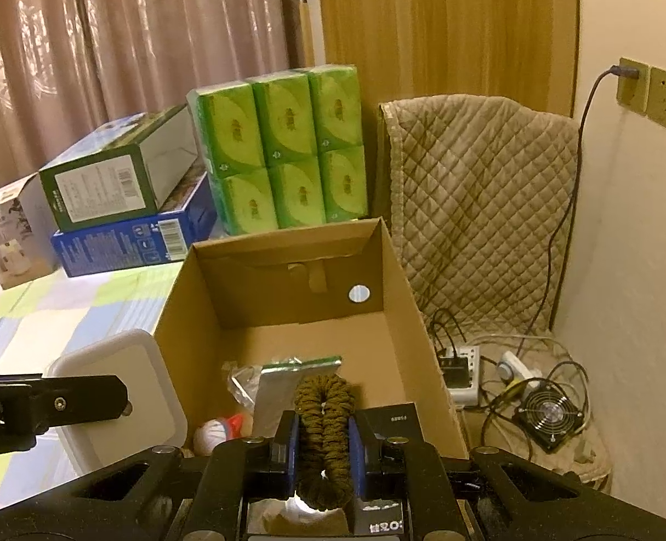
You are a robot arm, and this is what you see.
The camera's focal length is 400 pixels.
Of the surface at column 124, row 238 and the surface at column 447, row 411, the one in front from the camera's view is the surface at column 447, row 411.
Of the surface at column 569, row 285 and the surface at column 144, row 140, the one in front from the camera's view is the surface at column 144, row 140.
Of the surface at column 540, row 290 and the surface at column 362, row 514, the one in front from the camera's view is the surface at column 362, row 514.
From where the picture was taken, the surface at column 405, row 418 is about 13 inches away.
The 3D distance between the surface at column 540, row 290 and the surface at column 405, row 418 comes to 26 inches.
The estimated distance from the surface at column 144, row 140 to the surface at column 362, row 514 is 23 inches.
